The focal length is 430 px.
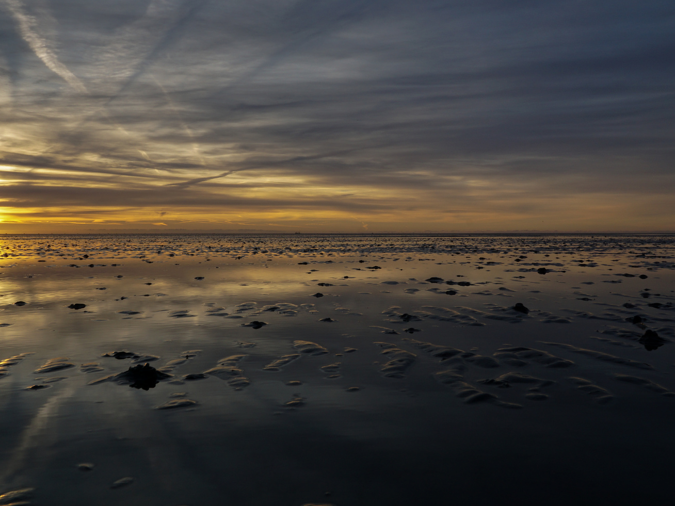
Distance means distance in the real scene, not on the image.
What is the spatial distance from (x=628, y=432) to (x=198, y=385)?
552cm

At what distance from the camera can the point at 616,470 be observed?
4073mm

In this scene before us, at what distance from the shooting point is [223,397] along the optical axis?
588 centimetres

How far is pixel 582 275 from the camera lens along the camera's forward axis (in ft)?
65.1

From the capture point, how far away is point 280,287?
17109 millimetres

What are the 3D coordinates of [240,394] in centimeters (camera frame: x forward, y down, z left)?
(599, 199, 137)

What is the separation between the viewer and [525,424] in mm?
5010

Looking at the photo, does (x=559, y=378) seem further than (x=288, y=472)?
Yes

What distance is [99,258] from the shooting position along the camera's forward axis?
32.5 m

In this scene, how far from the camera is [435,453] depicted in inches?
174

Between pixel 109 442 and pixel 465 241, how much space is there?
77848 millimetres

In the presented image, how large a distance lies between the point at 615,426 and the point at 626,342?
4329mm

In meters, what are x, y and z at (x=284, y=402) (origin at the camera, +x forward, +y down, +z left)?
(5.71, 2.00, 0.72)

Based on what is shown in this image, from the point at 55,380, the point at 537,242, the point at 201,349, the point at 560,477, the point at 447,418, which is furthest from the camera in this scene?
the point at 537,242

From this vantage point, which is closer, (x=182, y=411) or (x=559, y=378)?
(x=182, y=411)

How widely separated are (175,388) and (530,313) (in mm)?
9055

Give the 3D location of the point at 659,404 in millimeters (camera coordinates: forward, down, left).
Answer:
(5583, 1946, -4131)

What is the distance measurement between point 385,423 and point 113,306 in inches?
415

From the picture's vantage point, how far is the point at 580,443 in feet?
15.0

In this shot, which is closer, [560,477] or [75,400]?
[560,477]

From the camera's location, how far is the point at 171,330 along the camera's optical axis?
9766 mm

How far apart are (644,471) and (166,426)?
4.97 metres

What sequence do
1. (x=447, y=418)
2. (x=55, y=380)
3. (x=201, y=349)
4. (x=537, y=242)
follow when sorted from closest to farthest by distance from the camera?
(x=447, y=418) → (x=55, y=380) → (x=201, y=349) → (x=537, y=242)
